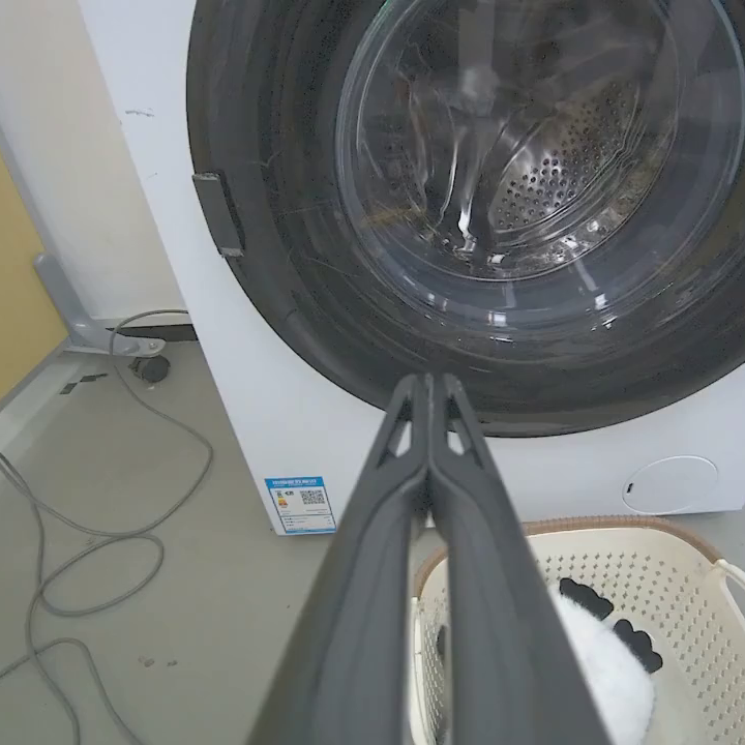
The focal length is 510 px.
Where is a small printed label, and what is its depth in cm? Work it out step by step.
Location: (299, 495)
Edges: (276, 507), (329, 504)
Apparent size = sqrt((329 - 276)^2 + (507 - 504)^2) = 53 px
Actual size: about 6.8 cm
Depth = focal length * actual size / apparent size = 510 * 6.8 / 53 = 65.4 cm
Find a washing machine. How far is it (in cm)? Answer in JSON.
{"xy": [533, 195], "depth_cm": 45.0}
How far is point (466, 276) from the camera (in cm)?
48.6
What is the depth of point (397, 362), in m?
0.459
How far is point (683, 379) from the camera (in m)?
0.456
